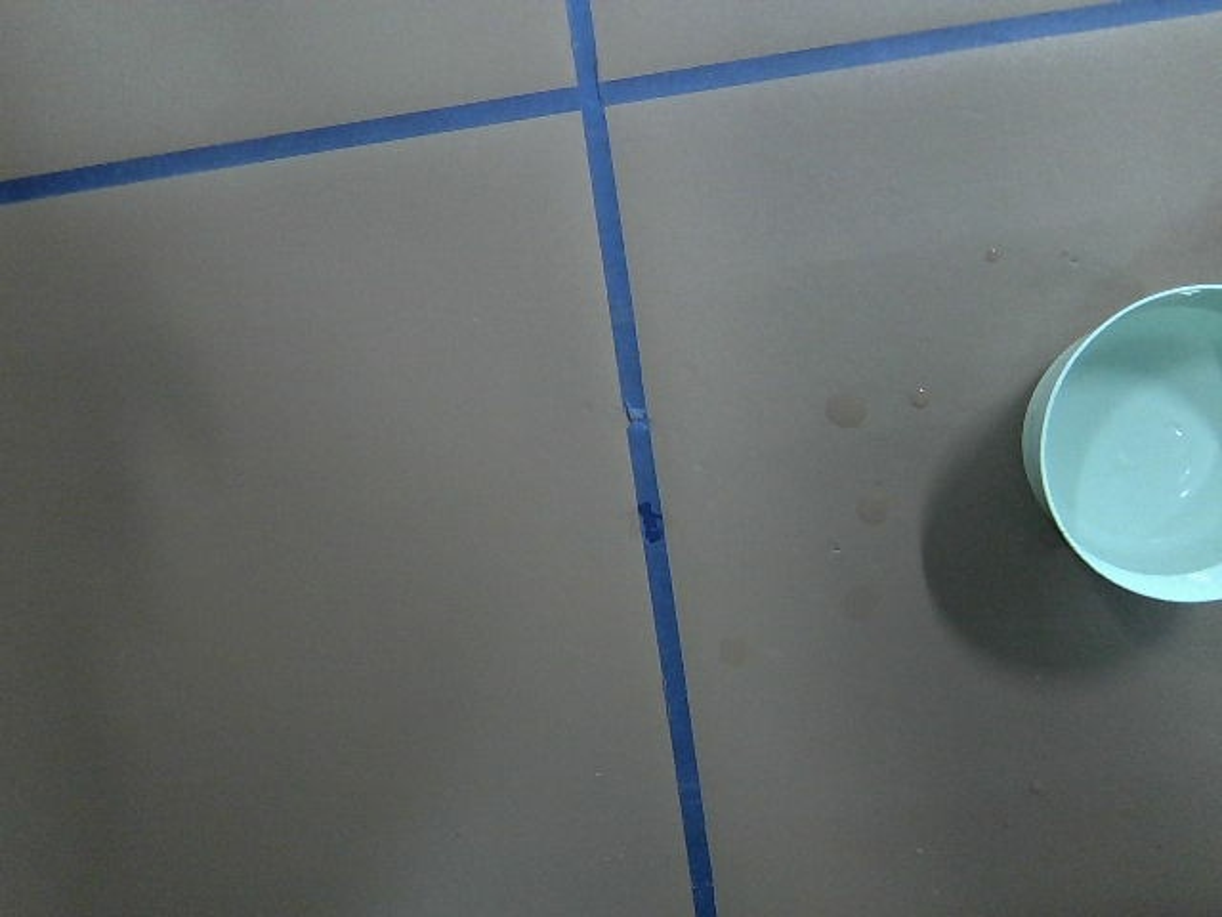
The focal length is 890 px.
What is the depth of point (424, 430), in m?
0.38
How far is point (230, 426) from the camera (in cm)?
38.1
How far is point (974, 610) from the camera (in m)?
0.38
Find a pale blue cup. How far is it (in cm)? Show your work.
Location: (1121, 428)
Opposite edges: (1121, 312), (1121, 585)
Span in the image = 585 − 312 = 273 px
Actual span ≈ 10.8 cm
Depth = focal length × actual span / span in the image = 890 × 10.8 / 273 = 35.2 cm
